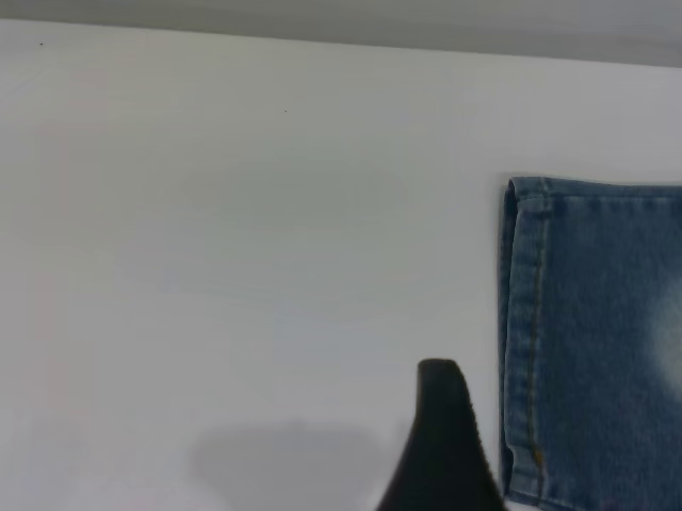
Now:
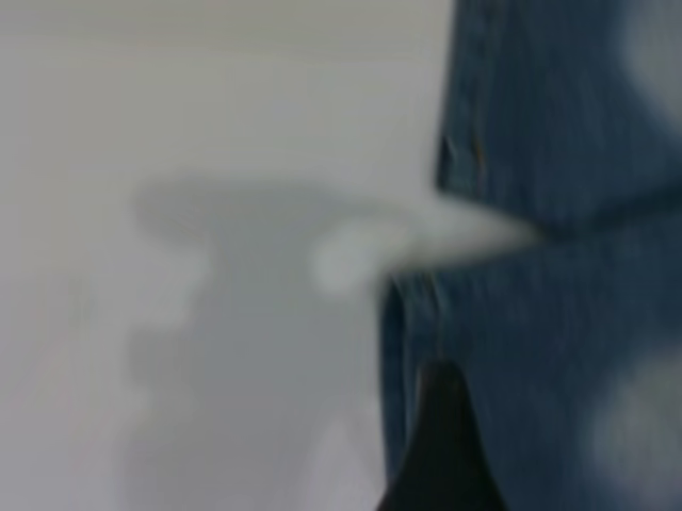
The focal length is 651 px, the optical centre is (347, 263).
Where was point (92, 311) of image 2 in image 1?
out of view
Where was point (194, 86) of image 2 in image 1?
[286, 391]
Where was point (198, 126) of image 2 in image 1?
[288, 426]
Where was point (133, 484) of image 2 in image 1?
out of view
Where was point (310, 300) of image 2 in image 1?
out of view
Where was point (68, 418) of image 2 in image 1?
out of view
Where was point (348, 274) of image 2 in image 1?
out of view
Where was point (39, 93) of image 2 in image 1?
[158, 404]
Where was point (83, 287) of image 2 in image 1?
out of view
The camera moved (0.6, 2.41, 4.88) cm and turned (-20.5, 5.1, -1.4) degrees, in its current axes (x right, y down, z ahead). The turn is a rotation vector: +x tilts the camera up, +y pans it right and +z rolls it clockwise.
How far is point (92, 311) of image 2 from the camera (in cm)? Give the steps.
Same point in image 1: out of view, so can't triangulate
Depth by eye ≈ 30.8 cm
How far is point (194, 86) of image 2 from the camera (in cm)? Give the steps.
Same point in image 1: (286, 391)
Lens distortion: small
Corrected for the turn = (286, 391) rotated by (20.5, -5.1, 1.4) degrees = (226, 153)
Shift in y = 153 - 86 = 67 px
Pixels from centre = 153 - 263 = -110 px
Depth = (focal length · move down - pixels from centre · move ahead) / shift = (651 · 2.41 - (-110) · 4.88) / 67 = (1568.91 - (-536.8)) / 67 = 2105.71 / 67 = 31.4 cm
